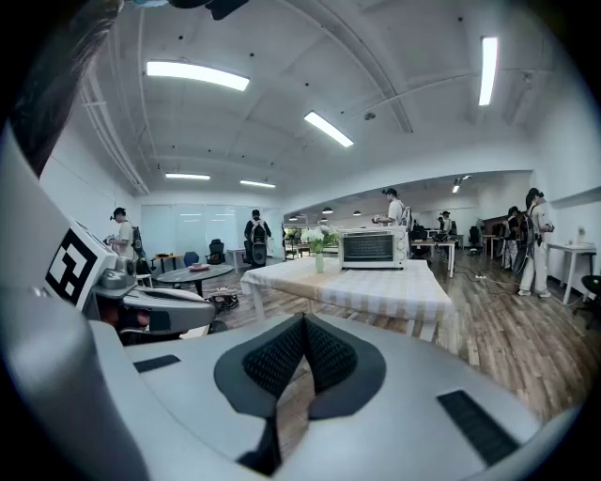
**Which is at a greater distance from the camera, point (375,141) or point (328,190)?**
point (328,190)

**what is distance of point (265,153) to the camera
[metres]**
4.26

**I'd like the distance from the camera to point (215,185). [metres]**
4.75

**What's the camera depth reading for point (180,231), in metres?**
4.01

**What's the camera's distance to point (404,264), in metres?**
0.80

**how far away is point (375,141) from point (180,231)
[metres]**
6.78

